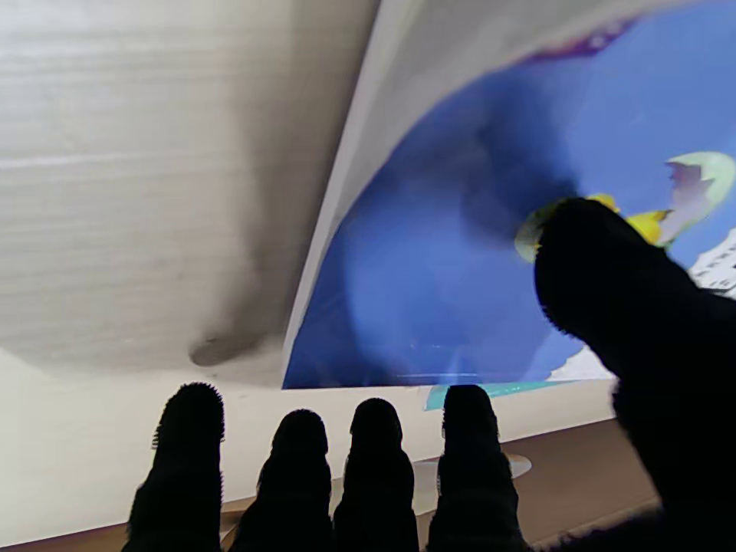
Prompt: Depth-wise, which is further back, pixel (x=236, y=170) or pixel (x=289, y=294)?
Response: Pixel (x=289, y=294), by depth.

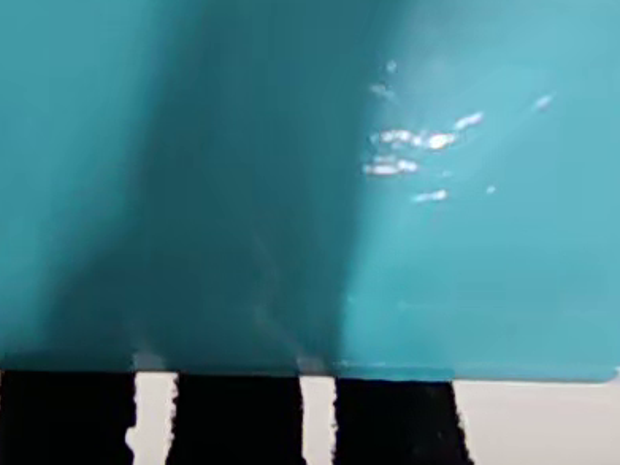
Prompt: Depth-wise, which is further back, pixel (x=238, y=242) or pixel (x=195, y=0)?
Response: Pixel (x=238, y=242), by depth.

